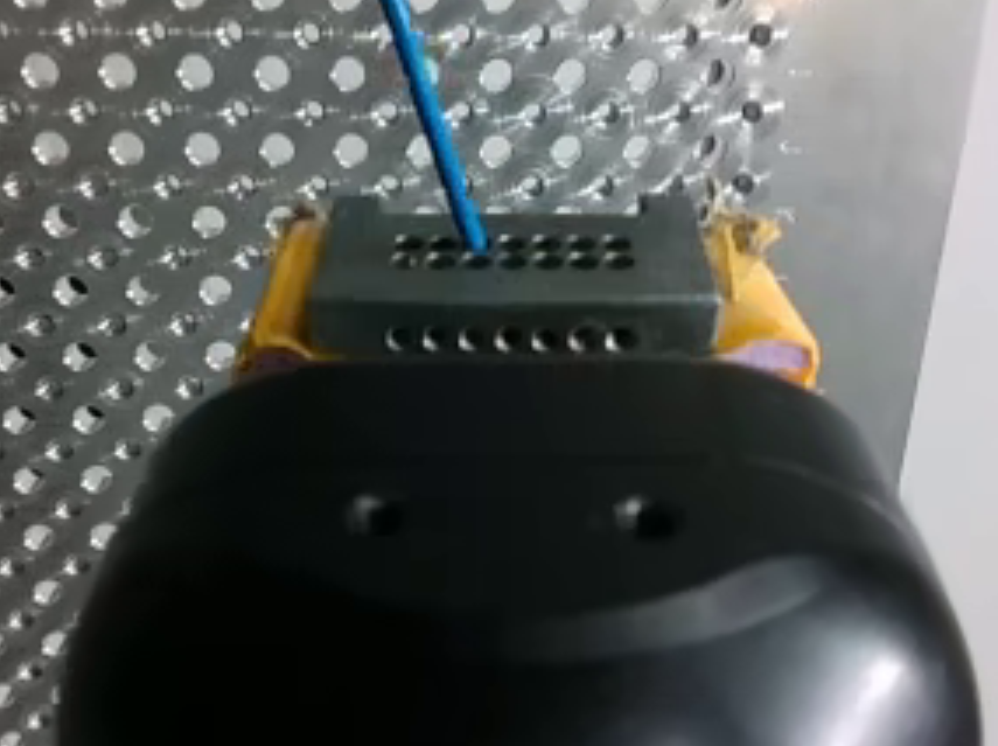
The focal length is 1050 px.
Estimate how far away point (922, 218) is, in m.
0.307
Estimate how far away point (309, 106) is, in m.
0.287
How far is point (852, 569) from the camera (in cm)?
6.9
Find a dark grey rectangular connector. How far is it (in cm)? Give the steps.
Pixel: (590, 281)
Edges: (316, 276), (712, 276)
Apparent span = 712 - 316 = 396 px
Physical span ≈ 4.2 cm
Depth = focal length * physical span / apparent span = 1050 * 4.2 / 396 = 11.1 cm
